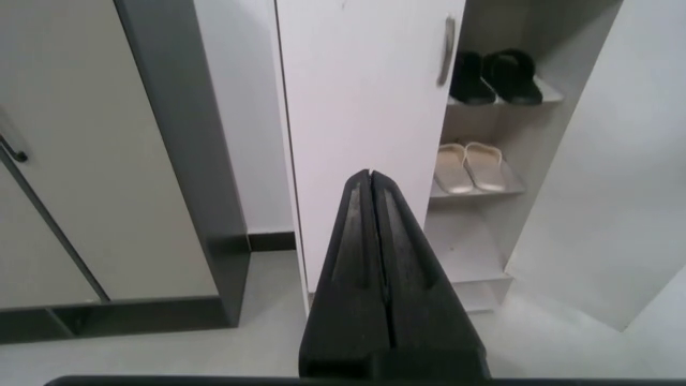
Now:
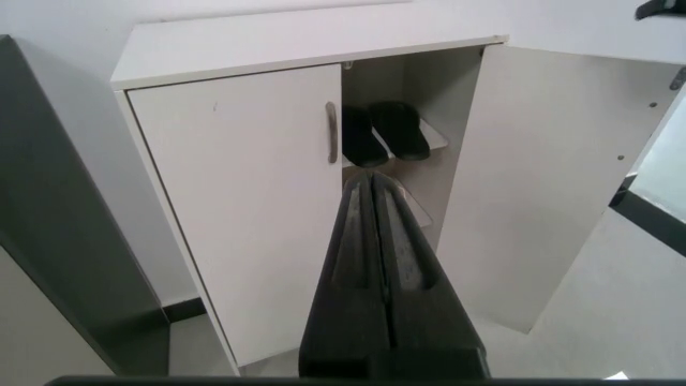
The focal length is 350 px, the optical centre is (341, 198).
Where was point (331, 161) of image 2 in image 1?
[440, 83]
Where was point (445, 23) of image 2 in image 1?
out of view
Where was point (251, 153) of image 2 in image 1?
[367, 62]
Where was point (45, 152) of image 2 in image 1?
[188, 58]
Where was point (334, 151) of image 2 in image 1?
[444, 75]
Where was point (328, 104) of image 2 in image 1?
[448, 20]
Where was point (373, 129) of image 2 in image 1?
[482, 77]
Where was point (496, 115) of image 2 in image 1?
[631, 58]
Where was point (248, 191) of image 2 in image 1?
[356, 102]
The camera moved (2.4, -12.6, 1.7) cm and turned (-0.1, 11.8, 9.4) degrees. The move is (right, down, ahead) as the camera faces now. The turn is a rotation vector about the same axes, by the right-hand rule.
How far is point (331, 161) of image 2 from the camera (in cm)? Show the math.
Match in image 1: (440, 83)
Lens distortion: small
Corrected for the turn = (440, 83) rotated by (0.1, -11.8, -9.4) degrees = (346, 77)
Disparity in y = 77 - 161 = -84 px
Pixels from centre = 77 - 198 = -121 px
Depth = (focal length · move down - pixels from centre · move ahead) / disparity = (350 · (-12.6) - (-121) · 1.7) / (-84) = (-4410 - (-205.7)) / (-84) = -4204.3 / (-84) = 50.1 cm
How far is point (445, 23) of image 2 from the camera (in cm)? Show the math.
Match in image 1: out of view, so can't triangulate
Depth ≈ 56.1 cm
